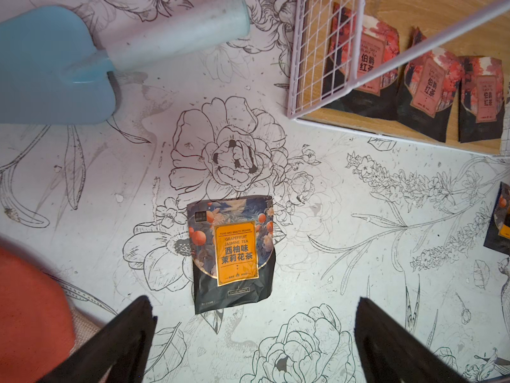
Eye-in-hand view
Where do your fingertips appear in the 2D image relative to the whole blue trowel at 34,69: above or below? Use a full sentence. In the 2D image, the fingertips are below the whole blue trowel at 34,69.
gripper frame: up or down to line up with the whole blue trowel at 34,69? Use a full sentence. In the end effector's frame, the vertical direction toward the whole blue trowel at 34,69 is up.
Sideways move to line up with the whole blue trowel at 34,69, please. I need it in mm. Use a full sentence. The side-to-side move that centers the gripper on the whole blue trowel at 34,69 is 148 mm to the left.
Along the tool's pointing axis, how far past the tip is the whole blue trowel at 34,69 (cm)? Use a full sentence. In the pointing direction, the distance still to close between the jaws and the whole blue trowel at 34,69 is 10.0 cm.
